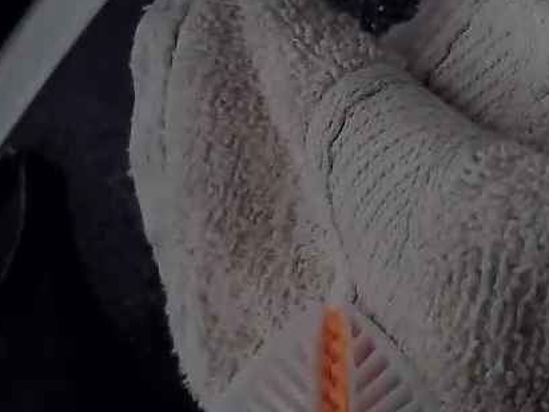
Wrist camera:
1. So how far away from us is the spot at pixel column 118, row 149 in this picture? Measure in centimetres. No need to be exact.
27 cm
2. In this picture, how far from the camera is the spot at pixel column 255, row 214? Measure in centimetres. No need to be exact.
12 cm
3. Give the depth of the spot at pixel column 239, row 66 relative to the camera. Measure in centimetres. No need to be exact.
12 cm
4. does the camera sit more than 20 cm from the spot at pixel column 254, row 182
No
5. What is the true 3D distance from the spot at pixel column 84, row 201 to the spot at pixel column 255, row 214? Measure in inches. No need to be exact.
7 in
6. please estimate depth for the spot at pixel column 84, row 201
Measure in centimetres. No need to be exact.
27 cm
